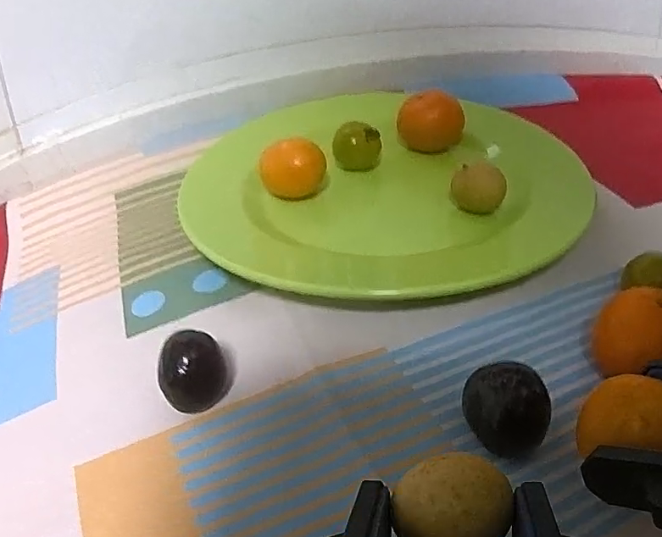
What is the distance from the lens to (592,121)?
14.34 inches

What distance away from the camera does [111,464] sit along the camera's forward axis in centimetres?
16.3

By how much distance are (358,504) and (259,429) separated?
0.073 m

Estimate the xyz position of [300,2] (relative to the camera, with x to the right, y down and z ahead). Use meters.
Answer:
(-0.030, -0.186, 0.330)

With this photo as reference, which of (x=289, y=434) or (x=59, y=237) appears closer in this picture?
(x=289, y=434)

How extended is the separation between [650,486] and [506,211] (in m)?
0.175

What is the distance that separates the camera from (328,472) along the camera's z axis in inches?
6.03

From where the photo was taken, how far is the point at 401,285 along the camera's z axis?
0.638ft

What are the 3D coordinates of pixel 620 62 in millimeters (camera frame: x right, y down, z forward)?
(262, -215, 423)

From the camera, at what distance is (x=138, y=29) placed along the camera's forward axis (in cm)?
30.1

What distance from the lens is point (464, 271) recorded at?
7.87 inches

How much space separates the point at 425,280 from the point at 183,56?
0.794 feet

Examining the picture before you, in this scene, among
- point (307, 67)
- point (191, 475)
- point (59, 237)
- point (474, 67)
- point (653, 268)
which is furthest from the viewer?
point (474, 67)

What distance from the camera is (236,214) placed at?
0.834 ft

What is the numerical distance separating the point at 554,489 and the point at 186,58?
1.081 ft

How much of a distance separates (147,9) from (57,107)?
84mm

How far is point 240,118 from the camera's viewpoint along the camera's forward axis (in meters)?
0.347

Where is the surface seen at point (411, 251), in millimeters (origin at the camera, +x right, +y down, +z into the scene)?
(36, -8, 232)

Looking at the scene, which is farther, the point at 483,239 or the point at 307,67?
the point at 307,67

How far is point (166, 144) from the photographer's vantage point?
330 millimetres

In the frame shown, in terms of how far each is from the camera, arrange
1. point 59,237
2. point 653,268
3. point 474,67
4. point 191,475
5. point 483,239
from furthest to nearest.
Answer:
point 474,67 > point 59,237 > point 483,239 > point 653,268 > point 191,475

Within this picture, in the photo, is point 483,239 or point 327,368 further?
point 483,239

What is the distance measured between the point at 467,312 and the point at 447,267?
2.0 centimetres
